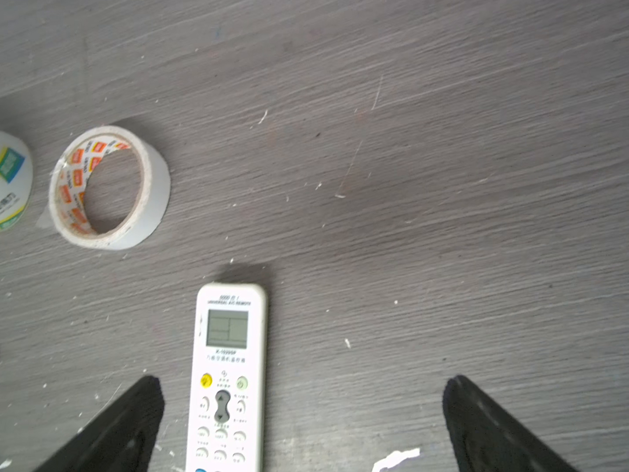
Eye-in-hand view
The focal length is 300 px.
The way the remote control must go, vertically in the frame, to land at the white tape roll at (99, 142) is up.
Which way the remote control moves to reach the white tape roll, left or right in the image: left.
